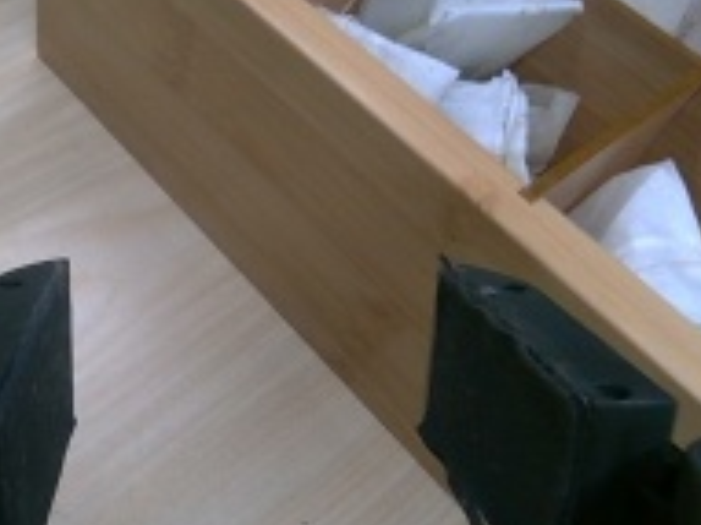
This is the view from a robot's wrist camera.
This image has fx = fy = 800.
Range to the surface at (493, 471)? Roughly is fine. Approximately 4 in.
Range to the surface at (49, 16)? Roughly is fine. Approximately 9 in.
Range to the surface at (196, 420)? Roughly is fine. Approximately 7 in.
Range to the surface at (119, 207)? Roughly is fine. Approximately 9 in.
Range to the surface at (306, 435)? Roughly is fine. Approximately 8 in.
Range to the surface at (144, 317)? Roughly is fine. Approximately 8 in.
